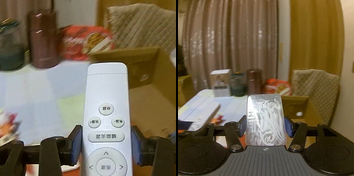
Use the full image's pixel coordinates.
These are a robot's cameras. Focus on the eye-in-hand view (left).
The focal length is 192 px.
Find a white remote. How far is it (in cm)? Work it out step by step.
Location: (107, 122)
Edges: (83, 123), (130, 121)
Size in pixels = √((130 − 83)² + (123 − 121)²) = 47 px
Real size ≈ 3.6 cm
Distance = focal length × real size / size in pixels = 192 × 3.6 / 47 = 14.7 cm
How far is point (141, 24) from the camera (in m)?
0.82
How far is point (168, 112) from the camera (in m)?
0.49
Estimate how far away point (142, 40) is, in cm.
85.2
